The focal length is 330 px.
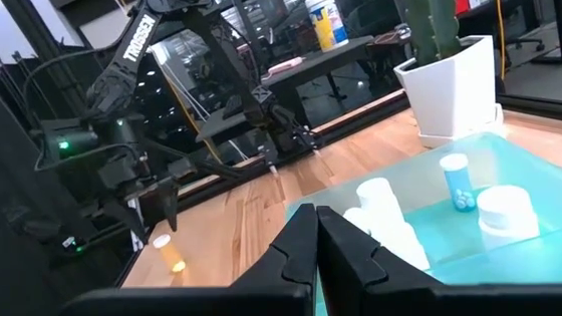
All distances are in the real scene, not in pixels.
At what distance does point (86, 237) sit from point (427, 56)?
2.873 feet

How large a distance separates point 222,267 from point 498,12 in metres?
2.832

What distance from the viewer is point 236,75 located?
0.694m

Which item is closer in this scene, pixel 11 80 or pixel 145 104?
pixel 11 80

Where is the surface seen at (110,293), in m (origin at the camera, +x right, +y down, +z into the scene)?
(-0.018, 0.015, 0.035)

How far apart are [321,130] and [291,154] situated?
11.3cm

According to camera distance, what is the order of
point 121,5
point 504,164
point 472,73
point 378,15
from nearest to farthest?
point 504,164 < point 472,73 < point 121,5 < point 378,15

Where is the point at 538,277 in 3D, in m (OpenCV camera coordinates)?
(0.176, 0.082, 0.214)

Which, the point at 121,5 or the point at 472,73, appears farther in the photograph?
the point at 121,5

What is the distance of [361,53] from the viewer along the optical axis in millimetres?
1236

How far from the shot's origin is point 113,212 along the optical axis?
49.7cm

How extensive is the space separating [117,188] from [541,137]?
24.23 inches

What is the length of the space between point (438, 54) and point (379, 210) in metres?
0.316

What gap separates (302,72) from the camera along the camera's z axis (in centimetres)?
120.6

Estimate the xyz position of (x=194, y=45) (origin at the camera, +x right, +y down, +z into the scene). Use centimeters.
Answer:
(-87.1, -113.1, 328.1)

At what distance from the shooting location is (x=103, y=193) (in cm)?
49.2

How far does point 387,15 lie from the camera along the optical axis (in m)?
3.407

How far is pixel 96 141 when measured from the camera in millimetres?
504

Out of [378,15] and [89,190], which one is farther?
[378,15]

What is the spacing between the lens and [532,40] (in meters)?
3.347

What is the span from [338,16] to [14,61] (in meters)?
2.277

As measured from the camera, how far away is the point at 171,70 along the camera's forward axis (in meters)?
3.351

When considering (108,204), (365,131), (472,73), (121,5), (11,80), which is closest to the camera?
(472,73)
